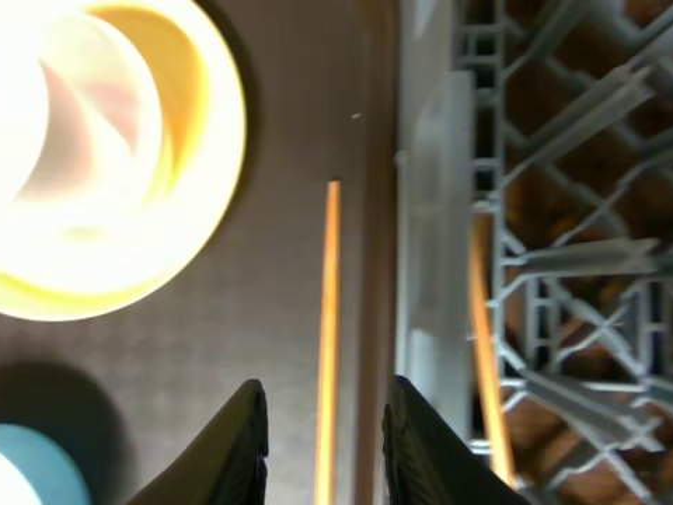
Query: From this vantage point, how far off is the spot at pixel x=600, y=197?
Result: About 21.8 cm.
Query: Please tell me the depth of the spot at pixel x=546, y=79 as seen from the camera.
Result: About 22.6 cm.
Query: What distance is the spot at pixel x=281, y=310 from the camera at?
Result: About 23.2 cm.
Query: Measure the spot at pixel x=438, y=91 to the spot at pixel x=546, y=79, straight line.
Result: About 11.1 cm.
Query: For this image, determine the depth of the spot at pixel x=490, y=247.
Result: About 21.9 cm.
